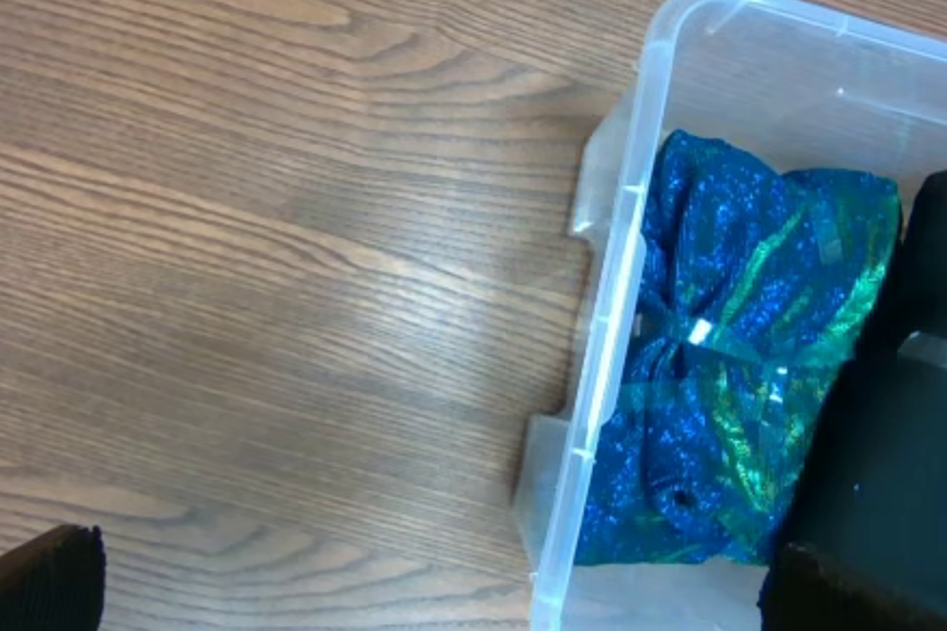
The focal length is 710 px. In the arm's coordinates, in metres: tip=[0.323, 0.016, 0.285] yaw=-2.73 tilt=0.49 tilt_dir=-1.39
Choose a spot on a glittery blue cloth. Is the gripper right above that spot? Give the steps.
Glittery blue cloth: pixel (770, 243)
Spot straight below the gripper: (373, 390)
Offset right in the picture: about 0.182 m
Offset up in the picture: about 0.074 m
Picture right, in the arm's axes = (cos(yaw), sin(yaw)) = (cos(-2.73), sin(-2.73)) = (-0.916, -0.400)
Picture up, in the arm's axes = (-sin(yaw), cos(yaw)) = (0.400, -0.916)
Move = offset right * picture right + offset up * picture up = 0.182 * (-0.916, -0.400) + 0.074 * (0.400, -0.916) = (-0.137, -0.141) m
Goal = tip + move = (0.323, 0.016) + (-0.137, -0.141) = (0.186, -0.125) m
Distance to move = sqrt((-0.137)^2 + (-0.141)^2) = 0.197 m
Lined up (within 0.02 m)? 0.197 >= 0.02, so no
